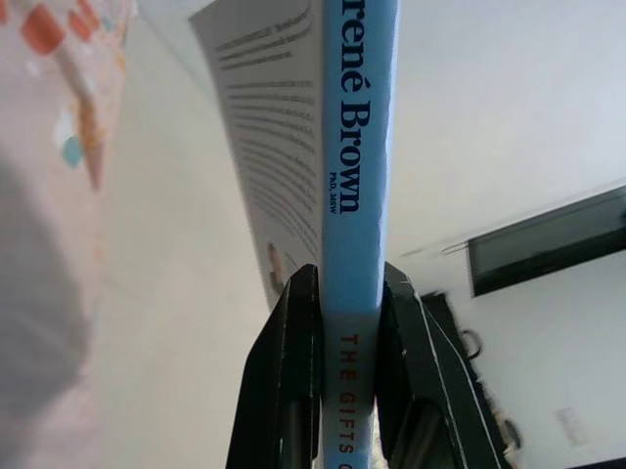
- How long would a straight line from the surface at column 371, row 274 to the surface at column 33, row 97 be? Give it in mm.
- The direct distance between the surface at column 371, row 274 and the surface at column 33, row 97 works out to 267 mm.
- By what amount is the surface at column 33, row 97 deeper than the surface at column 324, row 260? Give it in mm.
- The distance from the camera to the surface at column 33, row 97 exceeds that to the surface at column 324, row 260 by 172 mm.
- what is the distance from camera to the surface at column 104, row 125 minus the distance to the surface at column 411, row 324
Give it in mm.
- The surface at column 104, row 125 is farther from the camera than the surface at column 411, row 324 by 255 mm.
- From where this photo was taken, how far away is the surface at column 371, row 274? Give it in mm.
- The surface at column 371, row 274 appears at a camera distance of 73 mm.
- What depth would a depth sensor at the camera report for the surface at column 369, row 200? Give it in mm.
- Along the camera's viewing axis, the surface at column 369, row 200 is 69 mm out.
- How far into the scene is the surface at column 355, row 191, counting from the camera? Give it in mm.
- The distance from the camera to the surface at column 355, row 191 is 69 mm.
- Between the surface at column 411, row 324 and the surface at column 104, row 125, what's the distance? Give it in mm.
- The distance separating the surface at column 411, row 324 and the surface at column 104, row 125 is roughly 337 mm.
